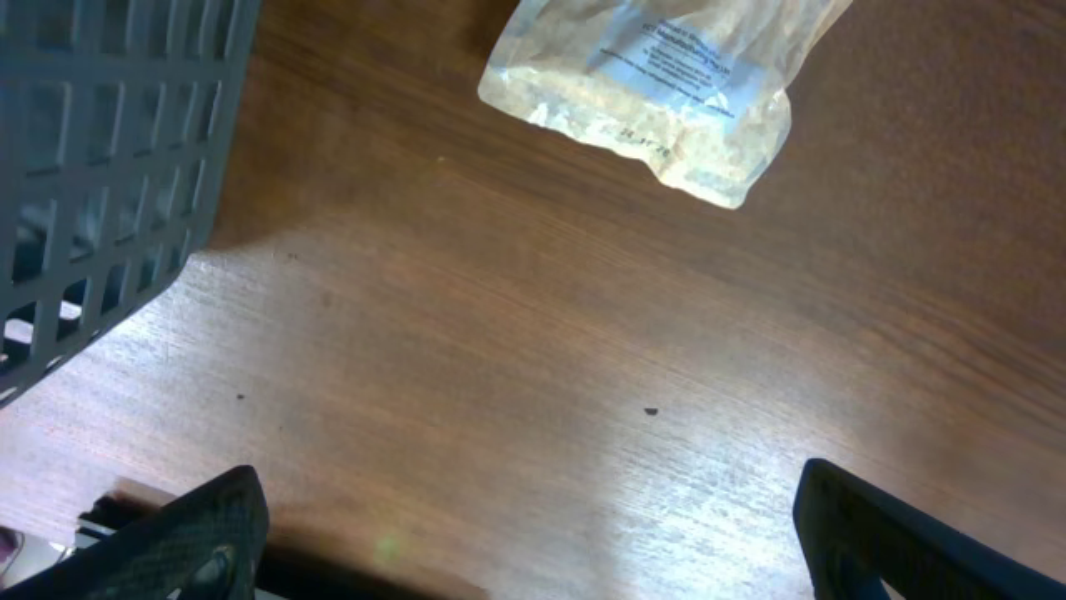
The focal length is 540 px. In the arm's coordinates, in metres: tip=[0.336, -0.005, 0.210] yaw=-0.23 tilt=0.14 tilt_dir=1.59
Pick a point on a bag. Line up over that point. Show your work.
Bag: pixel (653, 77)
Spot straight below the gripper: (548, 237)
Gap right in the picture ≈ 0.045 m
Gap up in the picture ≈ 0.081 m
Picture right, in the arm's axes = (cos(yaw), sin(yaw)) = (cos(-0.23), sin(-0.23)) = (0.974, -0.228)
Picture up, in the arm's axes = (-sin(yaw), cos(yaw)) = (0.228, 0.974)
Move = gap right × picture right + gap up × picture up = 0.045 × (0.974, -0.228) + 0.081 × (0.228, 0.974) = (0.062, 0.069) m
New position = tip + move = (0.336, -0.005) + (0.062, 0.069) = (0.398, 0.064) m
Distance to move = √(0.062² + 0.069²) = 0.093 m
Lined up before the move (within 0.02 m)? 0.093 ≥ 0.02, so no
